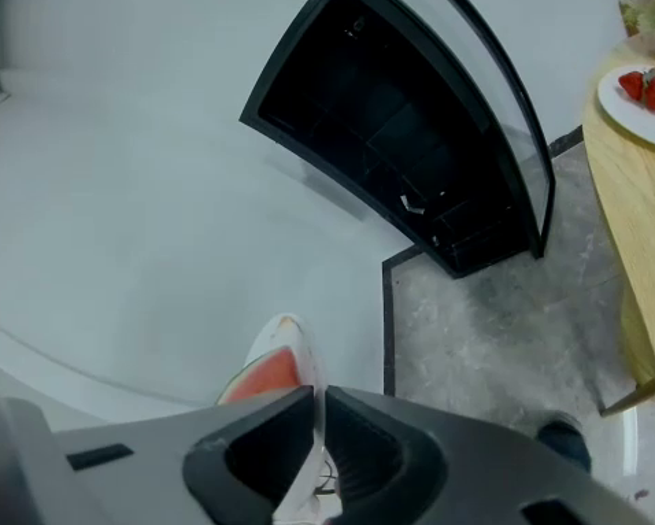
**Question:** In terms of distance from the camera, does the point at (339, 228) exceed the point at (250, 163)? Yes or no?
**Answer:** Yes.

**Question:** closer to camera: the point at (344, 291) or the point at (169, 342)?
**Answer:** Of the two, the point at (344, 291) and the point at (169, 342), the one nearest the camera is the point at (169, 342).

**Question:** Kindly provide the distance between the point at (169, 342) and the point at (236, 246).
**Answer:** As the crow flies, the point at (169, 342) to the point at (236, 246) is 0.399 metres.

**Question:** Can you tell how far the point at (443, 363) is from the camera?
**Answer:** In camera coordinates, the point at (443, 363) has a depth of 0.779 metres.

**Question:** What is the depth value of the point at (470, 309)?
**Answer:** From the viewpoint of this photo, the point at (470, 309) is 0.793 metres away.

